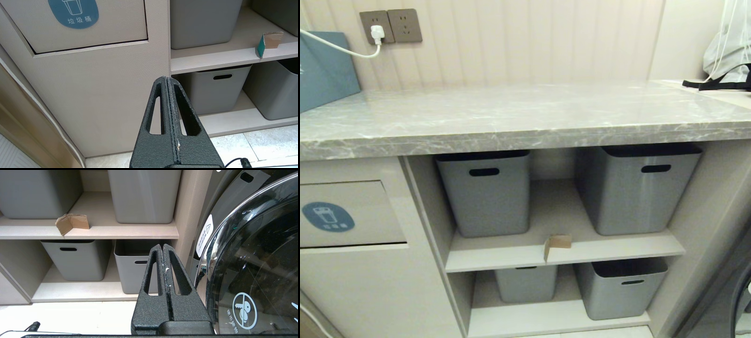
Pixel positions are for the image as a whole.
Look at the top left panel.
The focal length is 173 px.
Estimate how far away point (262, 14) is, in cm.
75.3
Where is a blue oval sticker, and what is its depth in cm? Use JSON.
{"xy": [73, 9], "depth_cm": 38.0}
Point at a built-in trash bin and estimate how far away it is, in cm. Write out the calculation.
Position in the image: (108, 18)
Edge pixels: (14, 22), (145, 22)
Apparent size = 145 − 14 = 131 px
True size ≈ 29.7 cm
Depth = focal length × true size / apparent size = 173 × 29.7 / 131 = 39.2 cm
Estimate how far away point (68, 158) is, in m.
0.719
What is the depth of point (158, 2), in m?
0.385
